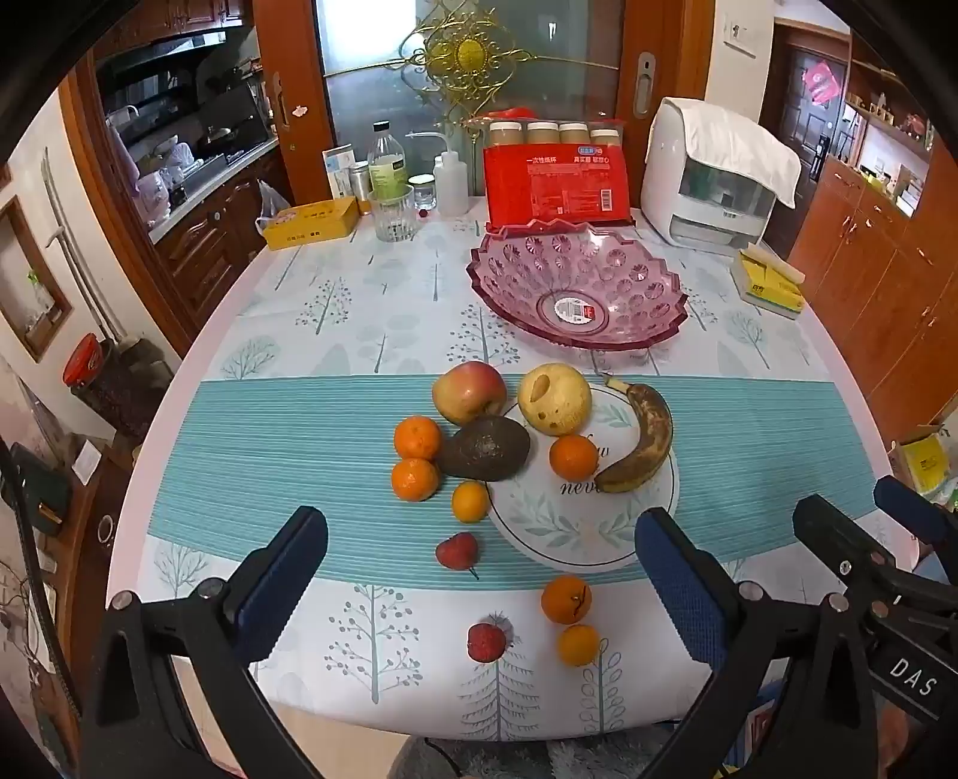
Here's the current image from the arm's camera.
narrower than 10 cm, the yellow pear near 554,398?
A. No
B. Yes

B.

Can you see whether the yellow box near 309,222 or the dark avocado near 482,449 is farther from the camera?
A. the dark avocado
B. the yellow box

B.

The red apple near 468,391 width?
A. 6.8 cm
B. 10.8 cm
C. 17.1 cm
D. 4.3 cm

A.

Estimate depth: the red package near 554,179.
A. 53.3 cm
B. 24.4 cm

A.

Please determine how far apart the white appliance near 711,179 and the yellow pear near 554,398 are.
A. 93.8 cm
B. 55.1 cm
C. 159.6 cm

B.

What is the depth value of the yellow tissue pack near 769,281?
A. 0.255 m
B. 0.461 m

B.

